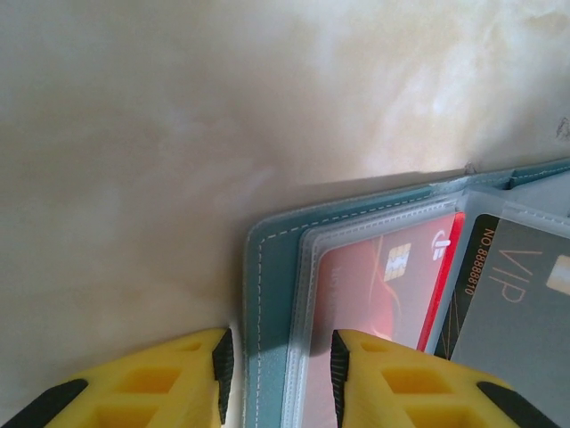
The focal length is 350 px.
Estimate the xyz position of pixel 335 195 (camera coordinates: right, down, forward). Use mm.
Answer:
(14, -5, 90)

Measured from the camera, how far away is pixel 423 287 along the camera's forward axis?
0.110m

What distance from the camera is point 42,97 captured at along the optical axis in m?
0.052

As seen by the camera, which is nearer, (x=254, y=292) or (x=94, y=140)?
(x=94, y=140)

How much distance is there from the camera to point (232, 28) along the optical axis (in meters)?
0.061

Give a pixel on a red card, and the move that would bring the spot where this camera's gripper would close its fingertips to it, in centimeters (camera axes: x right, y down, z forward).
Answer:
[374,285], offset (2.5, -1.5, 0.3)

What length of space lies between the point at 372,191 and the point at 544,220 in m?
0.049

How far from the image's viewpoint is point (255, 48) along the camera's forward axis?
6.4 centimetres

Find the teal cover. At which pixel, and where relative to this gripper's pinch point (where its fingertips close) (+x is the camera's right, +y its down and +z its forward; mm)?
[267,294], offset (-3, -16, -13)

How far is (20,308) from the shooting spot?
6.4 centimetres

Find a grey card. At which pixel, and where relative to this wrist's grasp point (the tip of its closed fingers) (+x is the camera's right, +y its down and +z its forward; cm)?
[521,312], offset (7.3, -0.5, 1.2)

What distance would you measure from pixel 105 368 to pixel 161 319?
1.5 cm

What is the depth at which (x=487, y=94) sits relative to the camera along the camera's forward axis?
102 mm

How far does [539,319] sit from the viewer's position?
0.102m

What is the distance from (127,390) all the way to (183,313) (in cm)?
2.0

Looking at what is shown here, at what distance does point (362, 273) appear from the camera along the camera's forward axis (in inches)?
3.59

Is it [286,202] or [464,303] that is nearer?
[286,202]

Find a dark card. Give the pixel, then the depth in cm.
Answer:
(476, 267), 11.3 cm

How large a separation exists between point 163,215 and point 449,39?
0.080 metres

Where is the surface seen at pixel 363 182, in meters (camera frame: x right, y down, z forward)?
(0.022, -0.009, 0.093)

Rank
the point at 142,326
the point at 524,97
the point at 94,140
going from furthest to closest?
the point at 524,97 > the point at 142,326 > the point at 94,140
